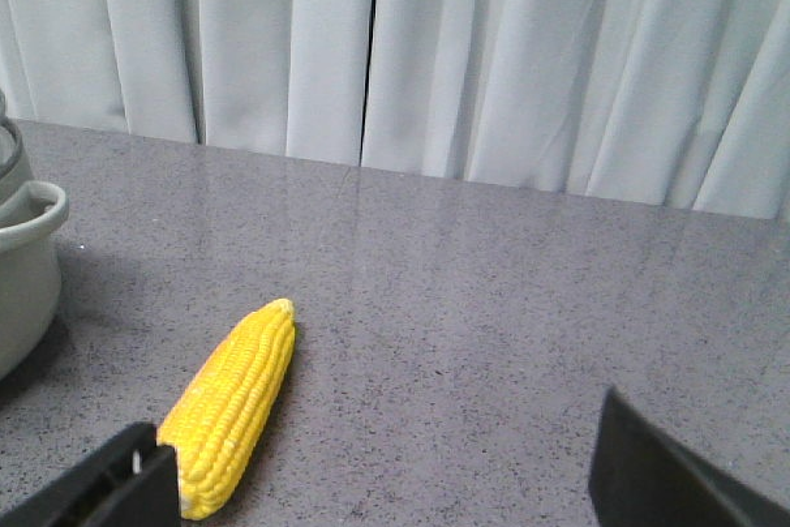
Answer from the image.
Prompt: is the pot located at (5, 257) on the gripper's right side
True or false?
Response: false

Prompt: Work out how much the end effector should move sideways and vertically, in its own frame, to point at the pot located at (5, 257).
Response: 0.206 m left and 0.039 m down

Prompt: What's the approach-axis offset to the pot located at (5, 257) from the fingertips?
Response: 0.242 m

